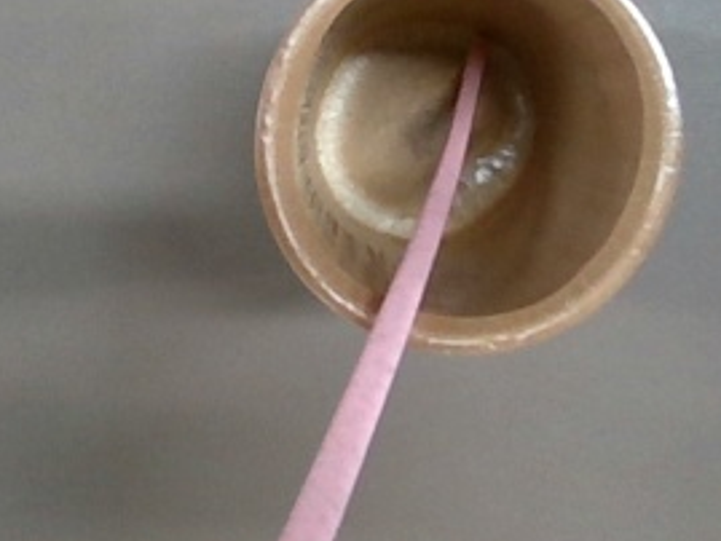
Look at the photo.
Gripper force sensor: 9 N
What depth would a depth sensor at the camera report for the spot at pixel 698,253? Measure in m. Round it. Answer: 0.33 m
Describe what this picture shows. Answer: A long pink stick-like object reaches into a round brown cup, seen from above on a plain grey surface.
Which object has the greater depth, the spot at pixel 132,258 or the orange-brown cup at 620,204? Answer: the spot at pixel 132,258
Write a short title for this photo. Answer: Pink Stick in a Brown Cup
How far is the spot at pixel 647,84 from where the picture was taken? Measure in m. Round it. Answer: 0.19 m
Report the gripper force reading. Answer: 9 N
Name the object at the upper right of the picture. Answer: A brown cup
